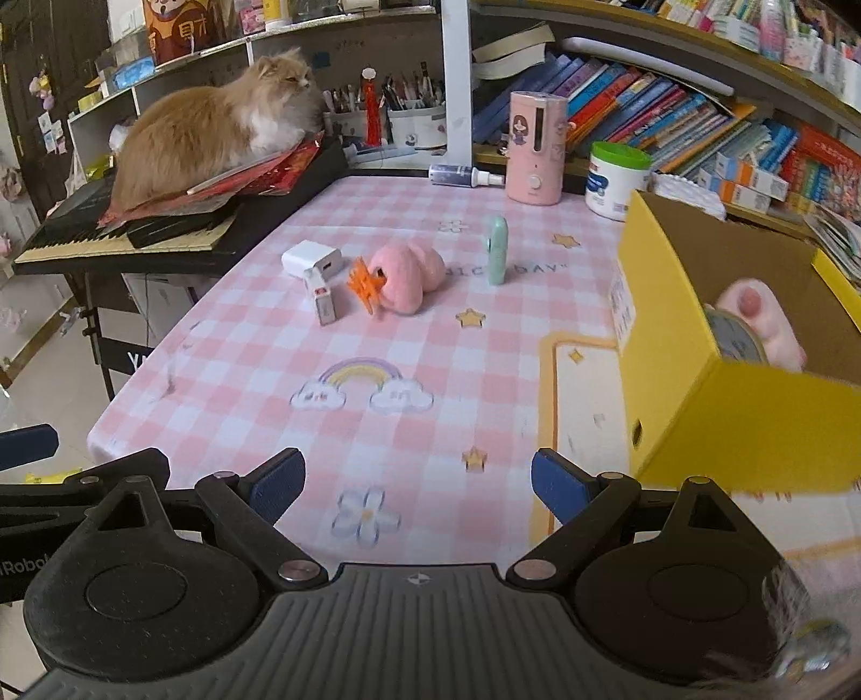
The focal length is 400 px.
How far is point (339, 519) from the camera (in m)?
0.23
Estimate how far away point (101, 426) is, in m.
0.28
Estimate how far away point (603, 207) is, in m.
0.51
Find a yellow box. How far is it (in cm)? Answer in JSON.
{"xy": [746, 426], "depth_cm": 16.9}
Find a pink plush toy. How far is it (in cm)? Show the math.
Pixel: (414, 268)
Endpoints: (378, 250), (424, 292)
Size in pixels = √((424 - 378)² + (292 - 250)²) = 62 px
Real size ≈ 5.7 cm
Depth = focal length × real size / size in pixels = 400 × 5.7 / 62 = 36.8 cm
